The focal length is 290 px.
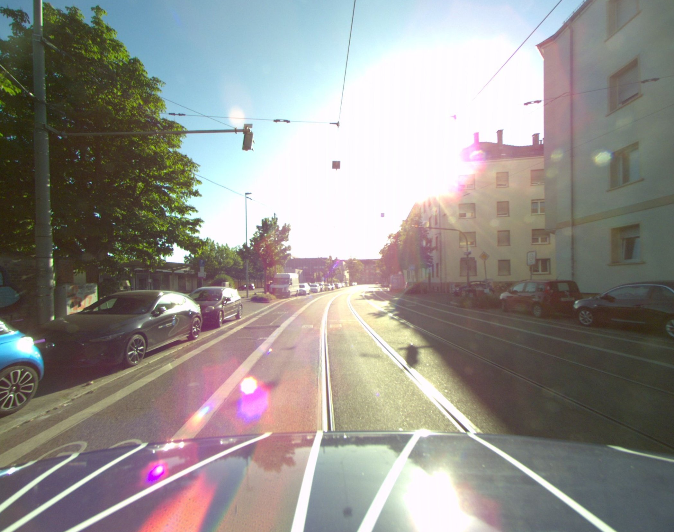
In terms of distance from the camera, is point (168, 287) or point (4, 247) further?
point (168, 287)

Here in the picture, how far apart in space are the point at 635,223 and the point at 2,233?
23448 mm

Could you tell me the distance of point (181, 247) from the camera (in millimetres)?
11741

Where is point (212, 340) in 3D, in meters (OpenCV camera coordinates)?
(-3.93, 2.34, 8.81)

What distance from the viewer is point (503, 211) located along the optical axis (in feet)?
109

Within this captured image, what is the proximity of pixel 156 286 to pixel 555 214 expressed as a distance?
5227 cm

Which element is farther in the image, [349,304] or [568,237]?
[349,304]

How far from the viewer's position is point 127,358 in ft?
17.1

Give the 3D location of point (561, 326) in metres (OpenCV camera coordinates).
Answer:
(7.78, 2.14, 10.63)

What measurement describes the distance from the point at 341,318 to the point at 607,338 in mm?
8572

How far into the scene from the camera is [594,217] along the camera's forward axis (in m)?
13.8

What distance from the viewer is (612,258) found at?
42.9 ft

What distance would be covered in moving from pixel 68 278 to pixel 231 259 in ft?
171

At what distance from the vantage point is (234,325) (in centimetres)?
1174

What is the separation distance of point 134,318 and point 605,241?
17525 millimetres

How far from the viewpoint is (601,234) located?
13.5 m

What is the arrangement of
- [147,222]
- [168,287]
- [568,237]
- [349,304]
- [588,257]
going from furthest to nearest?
[168,287] > [349,304] > [568,237] > [588,257] > [147,222]

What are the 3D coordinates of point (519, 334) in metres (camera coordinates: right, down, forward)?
(5.36, 2.06, 8.90)

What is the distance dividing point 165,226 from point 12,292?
4796mm

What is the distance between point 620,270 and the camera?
1266 cm

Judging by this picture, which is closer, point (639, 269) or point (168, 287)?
point (639, 269)

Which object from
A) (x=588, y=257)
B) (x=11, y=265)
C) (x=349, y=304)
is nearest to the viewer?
(x=11, y=265)

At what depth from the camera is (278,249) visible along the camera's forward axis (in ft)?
76.1
